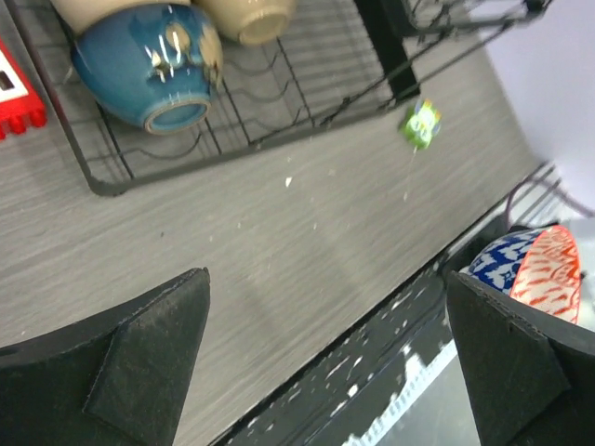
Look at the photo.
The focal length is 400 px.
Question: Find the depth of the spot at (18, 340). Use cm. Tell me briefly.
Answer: Close to 34.7 centimetres.

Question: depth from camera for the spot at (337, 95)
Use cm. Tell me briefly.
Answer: I'd say 54.0 centimetres.

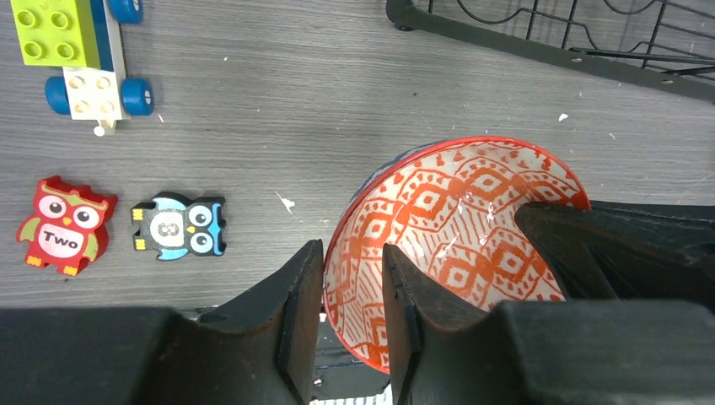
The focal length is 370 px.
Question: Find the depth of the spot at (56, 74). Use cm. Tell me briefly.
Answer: Close to 26.6 centimetres.

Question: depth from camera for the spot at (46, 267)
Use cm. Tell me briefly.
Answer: I'd say 29.8 centimetres.

